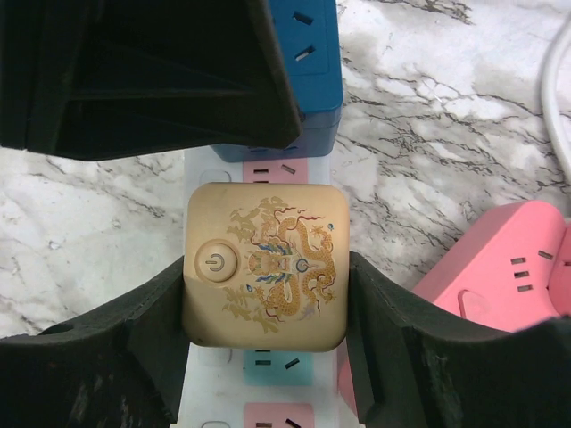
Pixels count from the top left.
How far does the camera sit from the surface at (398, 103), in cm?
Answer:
21.0 centimetres
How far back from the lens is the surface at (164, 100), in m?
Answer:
0.095 metres
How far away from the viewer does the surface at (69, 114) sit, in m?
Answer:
0.080 metres
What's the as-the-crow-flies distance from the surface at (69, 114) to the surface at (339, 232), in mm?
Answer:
82 millimetres
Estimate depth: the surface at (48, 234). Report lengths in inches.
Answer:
8.9 inches
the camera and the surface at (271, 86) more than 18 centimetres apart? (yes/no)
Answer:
no
